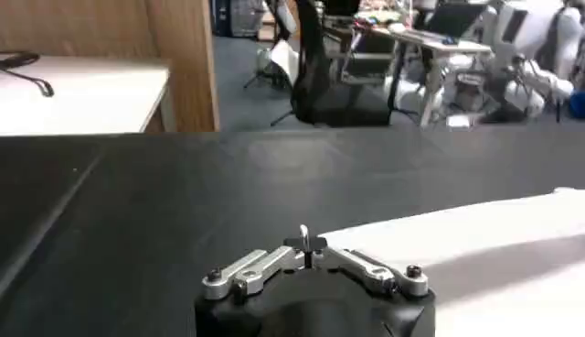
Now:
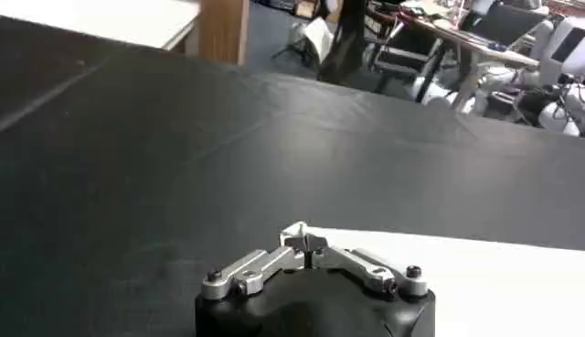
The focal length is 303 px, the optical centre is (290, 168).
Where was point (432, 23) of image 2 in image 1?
[387, 29]
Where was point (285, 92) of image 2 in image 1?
[263, 149]
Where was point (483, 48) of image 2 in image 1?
[437, 46]
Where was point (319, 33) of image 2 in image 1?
[284, 55]
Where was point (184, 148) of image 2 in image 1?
[186, 236]
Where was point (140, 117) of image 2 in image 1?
[140, 213]
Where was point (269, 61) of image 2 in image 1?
[242, 91]
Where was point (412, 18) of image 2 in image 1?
[368, 28]
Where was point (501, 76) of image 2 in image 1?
[461, 65]
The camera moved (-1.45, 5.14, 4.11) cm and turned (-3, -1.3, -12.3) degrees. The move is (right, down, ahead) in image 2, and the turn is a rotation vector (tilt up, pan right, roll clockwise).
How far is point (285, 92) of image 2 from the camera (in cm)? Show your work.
Same point in image 1: (263, 149)
Lens distortion: small
With the camera's turn undone = (263, 149) rotated by (3, 1.3, 12.3) degrees = (276, 129)
Parallax in y = 129 - 92 = 37 px
Pixels from centre = 129 - 168 = -39 px
Depth = (focal length × move down - pixels from centre × move ahead) / parallax = (303 × 5.14 - (-39) × 4.11) / 37 = (1557.42 - (-160.29)) / 37 = 1717.71 / 37 = 46.4 cm
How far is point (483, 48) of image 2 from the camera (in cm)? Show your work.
Same point in image 1: (437, 46)
Lens distortion: small
With the camera's turn undone = (437, 46) rotated by (3, 1.3, 12.3) degrees = (474, 62)
Parallax in y = 62 - 48 = 14 px
Pixels from centre = 62 - 168 = -106 px
Depth = (focal length × move down - pixels from centre × move ahead) / parallax = (303 × 5.14 - (-106) × 4.11) / 14 = (1557.42 - (-435.66)) / 14 = 1993.08 / 14 = 142.4 cm
